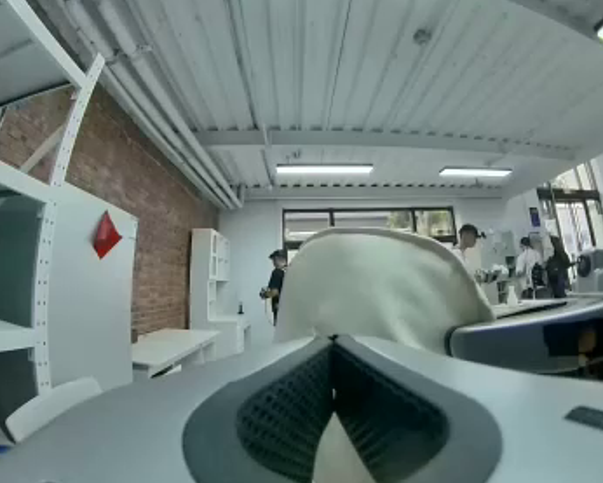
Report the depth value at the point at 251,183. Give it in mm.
4366 mm from the camera.
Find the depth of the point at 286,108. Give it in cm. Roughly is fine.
243 cm or so.
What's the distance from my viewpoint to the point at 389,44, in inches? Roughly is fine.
62 in or so.
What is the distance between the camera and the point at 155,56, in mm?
The point at 155,56 sits about 1663 mm away.
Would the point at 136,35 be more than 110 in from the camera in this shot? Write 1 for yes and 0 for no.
0
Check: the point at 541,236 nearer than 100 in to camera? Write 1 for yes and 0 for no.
0
